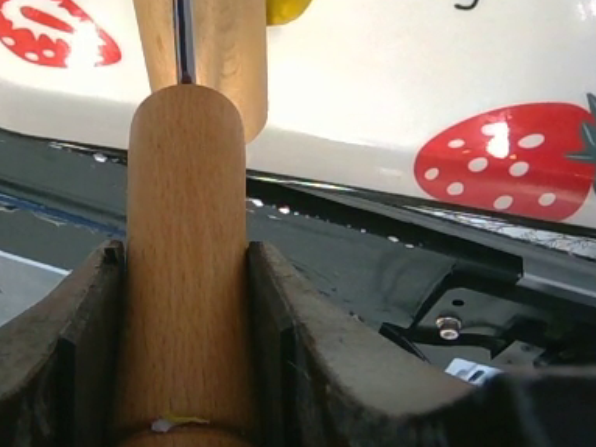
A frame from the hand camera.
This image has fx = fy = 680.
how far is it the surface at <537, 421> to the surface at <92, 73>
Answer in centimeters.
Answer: Roughly 28.8 centimeters
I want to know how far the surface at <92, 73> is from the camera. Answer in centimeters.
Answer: Roughly 29.5 centimeters
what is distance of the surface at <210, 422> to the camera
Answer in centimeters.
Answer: Roughly 11.6 centimeters
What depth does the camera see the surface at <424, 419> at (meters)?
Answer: Roughly 0.046 meters
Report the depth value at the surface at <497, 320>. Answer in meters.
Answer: Roughly 0.387 meters
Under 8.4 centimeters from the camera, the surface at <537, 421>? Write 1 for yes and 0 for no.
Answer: 1
